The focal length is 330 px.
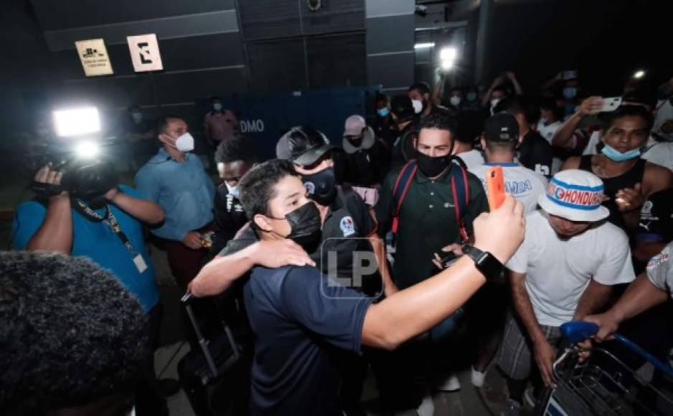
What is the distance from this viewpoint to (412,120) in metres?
5.22

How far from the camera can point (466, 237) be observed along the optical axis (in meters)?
2.87

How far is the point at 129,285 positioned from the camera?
7.95 feet

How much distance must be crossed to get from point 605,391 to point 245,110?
9796mm

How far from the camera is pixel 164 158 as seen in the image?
3.50 m

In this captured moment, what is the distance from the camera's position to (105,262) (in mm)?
2322

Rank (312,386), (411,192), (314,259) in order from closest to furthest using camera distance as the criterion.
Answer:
(312,386) → (314,259) → (411,192)

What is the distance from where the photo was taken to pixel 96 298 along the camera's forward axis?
646 millimetres

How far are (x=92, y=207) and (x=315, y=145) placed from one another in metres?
1.72

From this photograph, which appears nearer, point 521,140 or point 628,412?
point 628,412

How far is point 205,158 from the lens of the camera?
12.3 m

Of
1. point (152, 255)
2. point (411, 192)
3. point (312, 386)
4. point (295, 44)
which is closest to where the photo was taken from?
point (312, 386)

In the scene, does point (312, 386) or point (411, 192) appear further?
point (411, 192)

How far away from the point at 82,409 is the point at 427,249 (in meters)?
2.59

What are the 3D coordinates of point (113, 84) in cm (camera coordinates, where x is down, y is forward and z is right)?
(-463, 1235, -840)

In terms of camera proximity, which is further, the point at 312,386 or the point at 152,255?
the point at 152,255

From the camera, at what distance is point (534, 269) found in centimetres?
238

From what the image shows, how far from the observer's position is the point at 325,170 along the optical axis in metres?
2.74

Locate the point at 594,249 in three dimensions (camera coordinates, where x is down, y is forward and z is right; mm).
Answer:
(274, 2180, 1711)

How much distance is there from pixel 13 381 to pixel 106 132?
528 inches

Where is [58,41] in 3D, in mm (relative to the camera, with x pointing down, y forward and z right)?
(-6196, 12258, -10372)

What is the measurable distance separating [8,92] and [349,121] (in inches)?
573

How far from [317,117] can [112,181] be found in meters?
7.28
